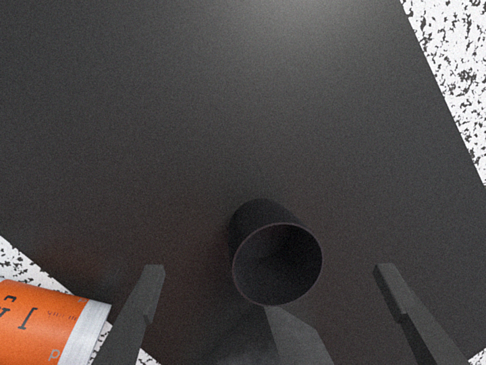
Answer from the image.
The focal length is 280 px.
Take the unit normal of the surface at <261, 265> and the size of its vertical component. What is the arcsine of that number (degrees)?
6
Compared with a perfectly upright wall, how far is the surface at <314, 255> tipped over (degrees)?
1
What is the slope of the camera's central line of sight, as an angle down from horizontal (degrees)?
73
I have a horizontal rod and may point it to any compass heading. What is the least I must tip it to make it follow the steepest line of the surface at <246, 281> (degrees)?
88
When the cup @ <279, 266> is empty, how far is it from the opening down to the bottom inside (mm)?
49
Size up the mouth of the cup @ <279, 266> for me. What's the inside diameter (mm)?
53
